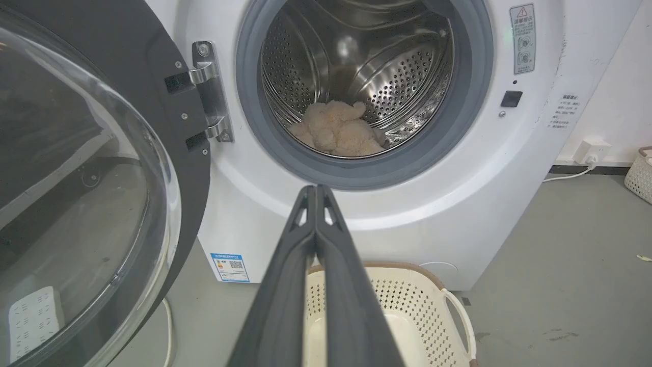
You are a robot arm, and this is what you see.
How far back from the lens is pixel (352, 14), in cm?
About 60.8 cm.

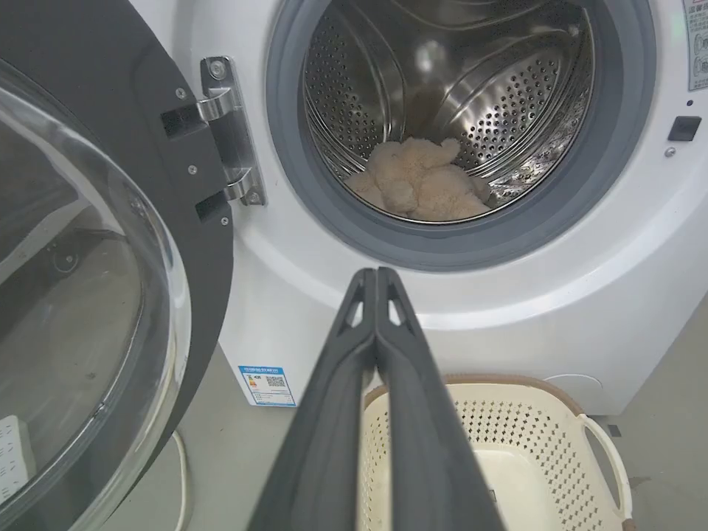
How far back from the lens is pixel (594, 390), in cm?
About 49.5 cm.

